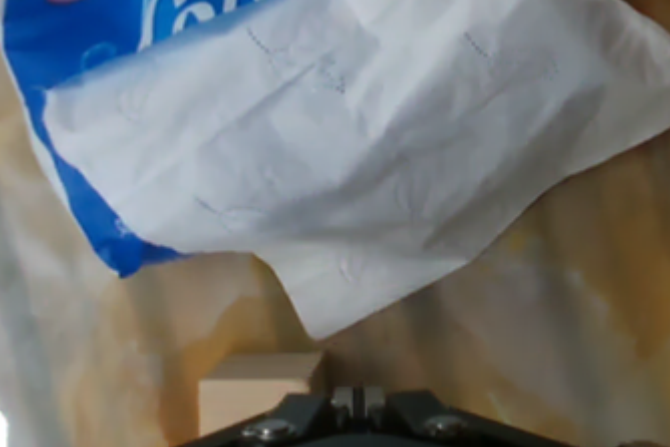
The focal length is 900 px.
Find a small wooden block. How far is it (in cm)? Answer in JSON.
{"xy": [245, 385], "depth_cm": 24.2}
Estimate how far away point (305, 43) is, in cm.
21.6
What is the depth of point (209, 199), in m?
0.225
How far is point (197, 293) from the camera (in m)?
0.275
